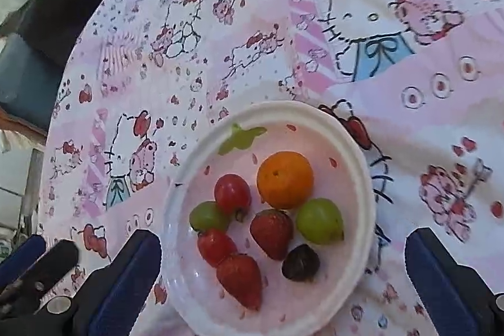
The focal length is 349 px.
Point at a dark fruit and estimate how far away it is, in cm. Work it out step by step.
Location: (301, 262)
Opposite edges: (286, 254), (315, 274)
Size in the image = sqrt((315 - 286)^2 + (274 - 254)^2) = 35 px
Physical size ≈ 2.4 cm
Depth = focal length * physical size / size in the image = 349 * 2.4 / 35 = 23.9 cm
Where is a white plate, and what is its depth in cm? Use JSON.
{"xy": [356, 187], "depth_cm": 22.5}
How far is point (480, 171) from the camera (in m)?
0.181
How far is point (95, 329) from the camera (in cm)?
6.4
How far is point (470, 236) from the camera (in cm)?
17.7
